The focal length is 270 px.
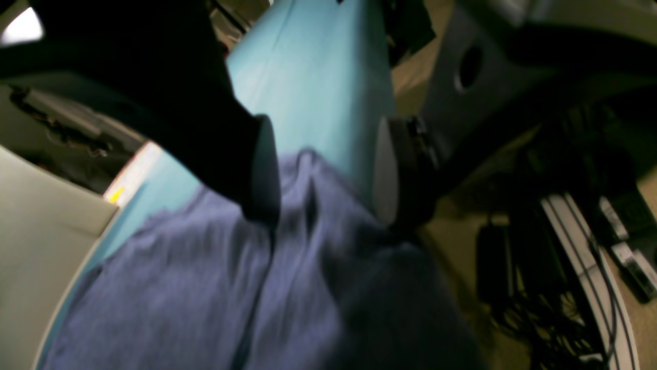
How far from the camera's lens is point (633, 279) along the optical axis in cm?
51.0

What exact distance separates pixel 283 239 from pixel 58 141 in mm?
1689

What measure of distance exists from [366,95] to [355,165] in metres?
0.06

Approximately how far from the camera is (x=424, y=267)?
9.0 cm

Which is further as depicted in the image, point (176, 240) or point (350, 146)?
point (176, 240)

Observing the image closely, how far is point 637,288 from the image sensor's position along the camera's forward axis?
19.62 inches

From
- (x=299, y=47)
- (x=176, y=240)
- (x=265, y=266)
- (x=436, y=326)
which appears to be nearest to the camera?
(x=436, y=326)

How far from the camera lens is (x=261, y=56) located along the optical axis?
487 millimetres

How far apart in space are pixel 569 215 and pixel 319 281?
782mm

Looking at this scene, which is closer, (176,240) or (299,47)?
(176,240)

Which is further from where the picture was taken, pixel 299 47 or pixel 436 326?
pixel 299 47

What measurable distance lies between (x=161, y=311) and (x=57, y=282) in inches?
22.53

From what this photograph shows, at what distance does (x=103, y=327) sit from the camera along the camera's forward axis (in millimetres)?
265

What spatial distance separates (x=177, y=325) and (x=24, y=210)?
25.18 inches

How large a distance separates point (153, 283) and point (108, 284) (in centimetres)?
15.7

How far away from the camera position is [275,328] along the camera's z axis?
114mm

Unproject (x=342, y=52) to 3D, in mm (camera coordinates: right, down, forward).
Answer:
(15, -116, 237)

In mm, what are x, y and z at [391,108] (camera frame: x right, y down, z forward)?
(44, -52, 182)

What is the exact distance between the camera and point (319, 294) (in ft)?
0.34

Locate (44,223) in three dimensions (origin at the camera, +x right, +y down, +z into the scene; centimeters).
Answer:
(-58.6, 8.0, 56.7)

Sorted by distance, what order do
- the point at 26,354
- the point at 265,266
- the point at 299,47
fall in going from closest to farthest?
the point at 265,266, the point at 299,47, the point at 26,354

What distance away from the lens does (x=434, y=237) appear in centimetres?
85.9

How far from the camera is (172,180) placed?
0.44 metres
